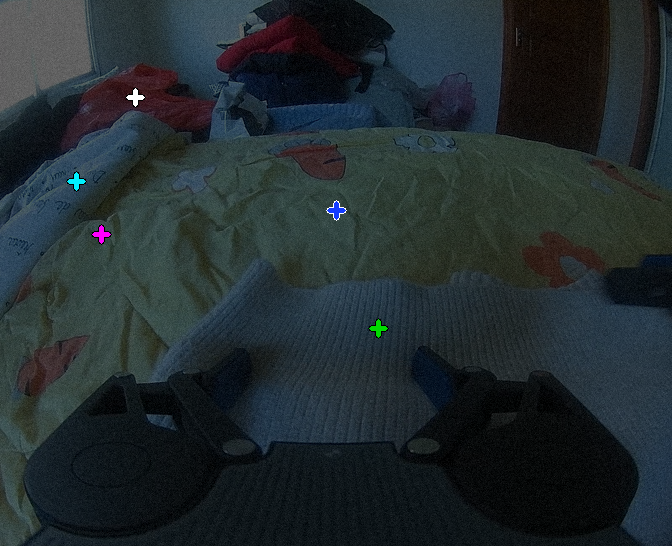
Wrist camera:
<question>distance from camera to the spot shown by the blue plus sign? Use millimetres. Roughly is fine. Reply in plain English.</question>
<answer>Estimated at 280 millimeters.</answer>
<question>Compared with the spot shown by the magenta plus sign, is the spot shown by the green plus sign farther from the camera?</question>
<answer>nope</answer>
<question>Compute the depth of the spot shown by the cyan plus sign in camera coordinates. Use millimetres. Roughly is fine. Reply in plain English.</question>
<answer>Close to 286 millimeters.</answer>
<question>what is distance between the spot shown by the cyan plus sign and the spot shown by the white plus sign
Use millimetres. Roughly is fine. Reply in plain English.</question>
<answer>roughly 430 millimeters</answer>
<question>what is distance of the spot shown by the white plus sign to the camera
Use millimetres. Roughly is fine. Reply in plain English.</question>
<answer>545 millimeters or so.</answer>
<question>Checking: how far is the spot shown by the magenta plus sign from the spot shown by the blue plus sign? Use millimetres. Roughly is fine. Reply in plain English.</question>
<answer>Close to 236 millimeters.</answer>
